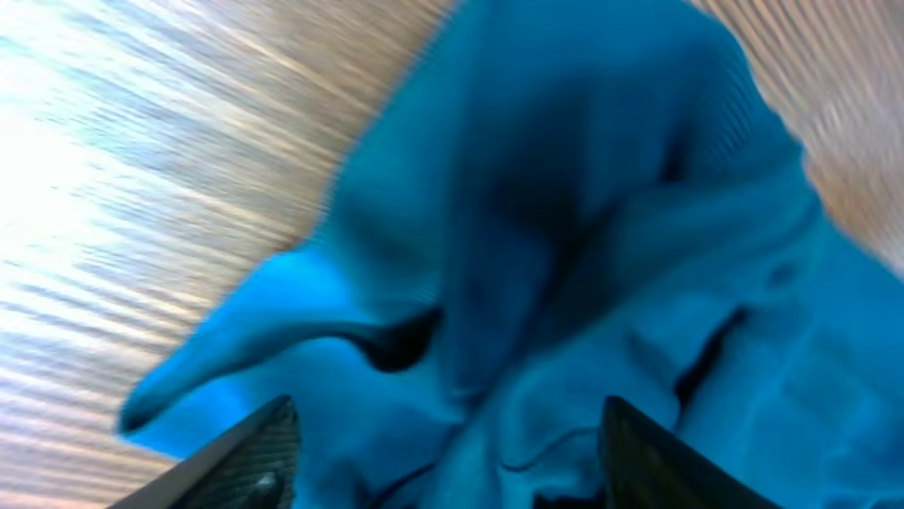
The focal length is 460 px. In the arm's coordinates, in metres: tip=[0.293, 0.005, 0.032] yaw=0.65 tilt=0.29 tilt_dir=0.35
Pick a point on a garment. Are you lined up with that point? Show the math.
Garment: pixel (575, 248)
Going straight down, the gripper lands at: (409, 301)
Offset right in the picture ≈ 0.052 m
Offset up in the picture ≈ 0.008 m
Picture right, in the arm's axes = (cos(yaw), sin(yaw)) = (cos(0.65), sin(0.65)) = (0.796, 0.605)
Picture up, in the arm's axes = (-sin(yaw), cos(yaw)) = (-0.605, 0.796)
Move = offset right * picture right + offset up * picture up = 0.052 * (0.796, 0.605) + 0.008 * (-0.605, 0.796) = (0.037, 0.038) m
New position = tip + move = (0.293, 0.005) + (0.037, 0.038) = (0.330, 0.043) m
Length of the move = sqrt(0.037^2 + 0.038^2) = 0.053 m
Lined up (within 0.02 m)? 0.053 >= 0.02, so no
